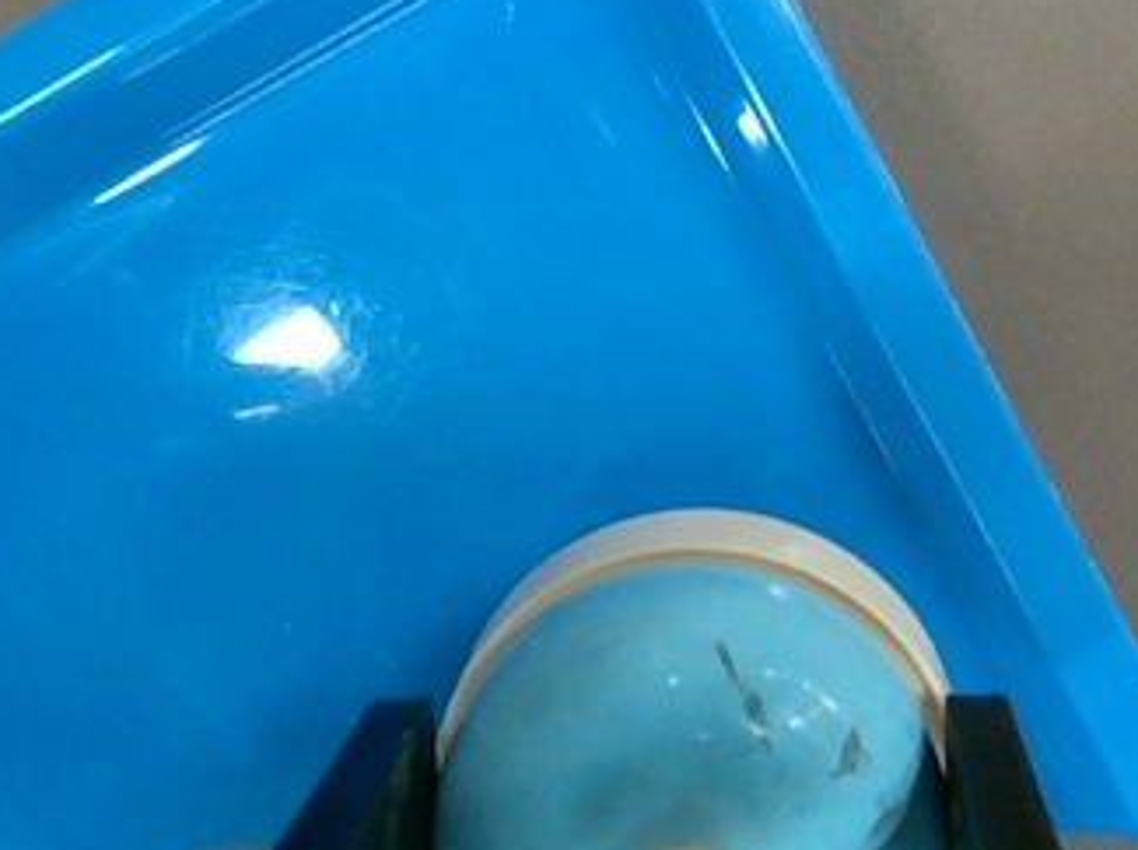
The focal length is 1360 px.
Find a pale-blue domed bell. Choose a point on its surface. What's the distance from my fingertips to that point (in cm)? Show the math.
Where the fingertips would meet: at (686, 757), depth ≈ 16.4 cm
Pale-blue domed bell: at (684, 792), depth ≈ 12.7 cm
Forward = object depth − fingertip depth = 12.7 − 16.4 = -3.7 cm
Right of the fingertips ≈ 0.2 cm
Down from the fingertips ≈ -1.0 cm
Straight-line distance = √(forward² + right² + down²) = √((-3.7)² + 0.2² + (-1.0)²) = 3.8 cm
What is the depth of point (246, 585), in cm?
26.2
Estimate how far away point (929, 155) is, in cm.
24.8
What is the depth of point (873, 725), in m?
0.134
